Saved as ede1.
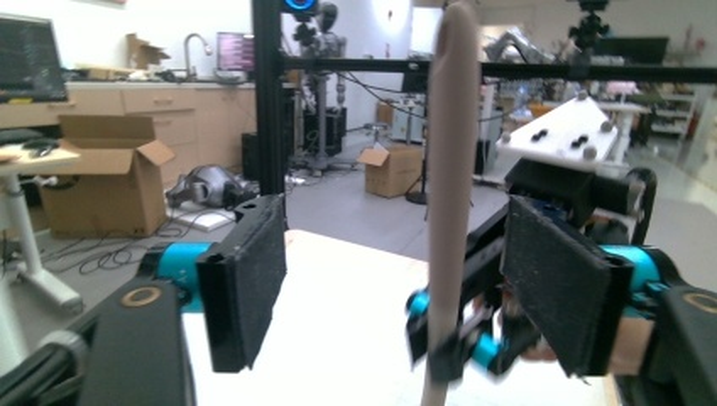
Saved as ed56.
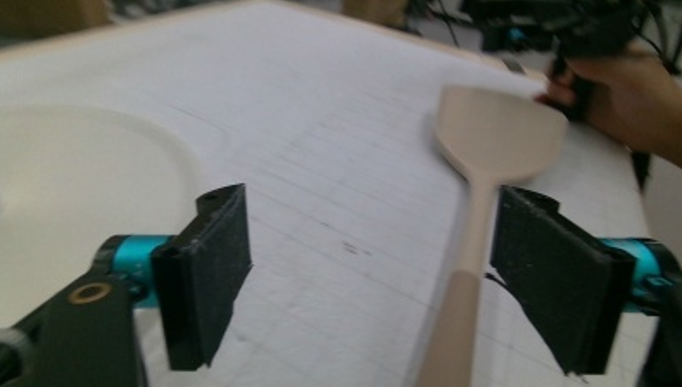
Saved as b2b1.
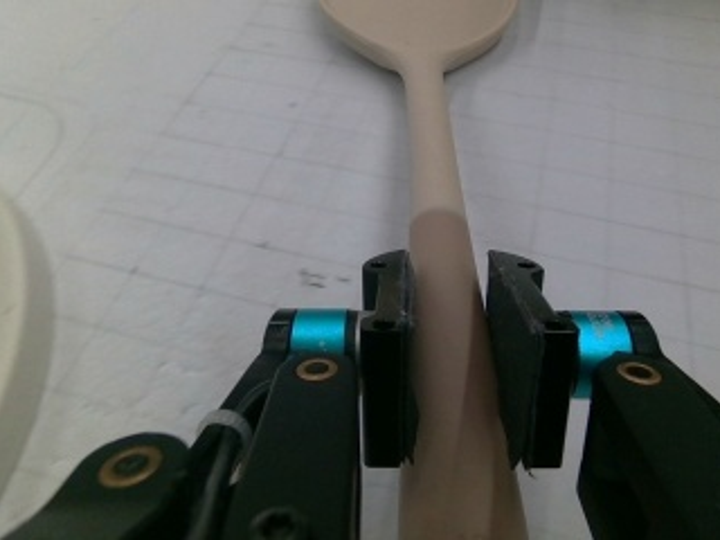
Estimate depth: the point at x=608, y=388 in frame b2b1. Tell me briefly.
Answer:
Estimated at 0.2 feet.
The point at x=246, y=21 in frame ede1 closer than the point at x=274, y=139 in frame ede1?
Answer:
No
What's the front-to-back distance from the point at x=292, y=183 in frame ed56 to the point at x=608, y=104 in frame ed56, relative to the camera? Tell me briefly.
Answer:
Around 0.3 feet deeper.
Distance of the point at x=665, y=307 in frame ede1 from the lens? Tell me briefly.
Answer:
Maybe 0.2 feet.
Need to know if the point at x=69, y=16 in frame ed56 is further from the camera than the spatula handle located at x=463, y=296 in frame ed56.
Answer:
Yes
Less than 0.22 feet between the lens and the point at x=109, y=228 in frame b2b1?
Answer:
No
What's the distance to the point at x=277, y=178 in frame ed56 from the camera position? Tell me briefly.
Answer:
Roughly 0.8 feet.
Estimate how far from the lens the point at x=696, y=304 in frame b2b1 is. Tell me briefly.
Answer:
Roughly 0.5 feet from the viewpoint.
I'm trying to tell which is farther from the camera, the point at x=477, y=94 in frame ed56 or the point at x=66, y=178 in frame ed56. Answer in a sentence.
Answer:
I think the point at x=477, y=94 in frame ed56.
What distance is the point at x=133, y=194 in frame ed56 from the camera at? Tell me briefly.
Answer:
0.6 feet.
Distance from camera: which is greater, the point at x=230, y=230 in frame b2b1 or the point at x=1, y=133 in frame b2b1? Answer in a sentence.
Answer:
I think the point at x=1, y=133 in frame b2b1.
